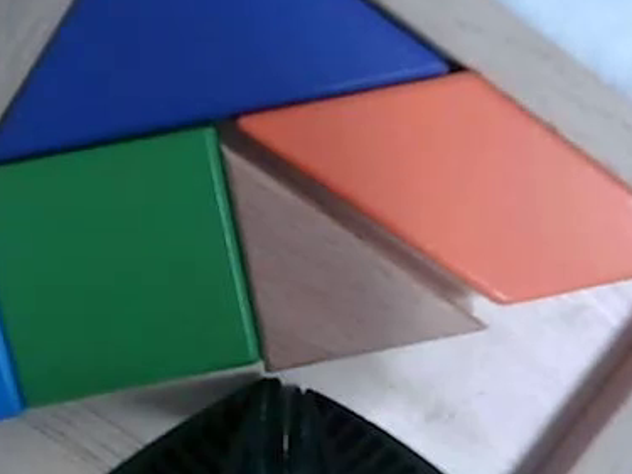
Question: how far away is the square seen at [105, 262] from the camera in this shot
In inches, please.
Answer: 4.4 inches

Question: What distance is the large triangle seen at [199, 36] from the camera at? In inches, please.
Answer: 4.3 inches

Question: In three-dimensional space, how far apart are the large triangle seen at [199, 36] and the parallelogram seen at [467, 188]? In inches, please.
Answer: 1.7 inches

Question: What distance is the parallelogram seen at [467, 188] from the camera at? In inches, please.
Answer: 4.5 inches

Question: Estimate how far from the lens point [602, 176] is. In inches, please.
Answer: 4.5 inches

Question: How far off is point [393, 296] from whoever took this picture? In inches, please.
Answer: 4.5 inches

Question: Find the distance between point [250, 260] and the camera. In inches, please.
Answer: 4.4 inches

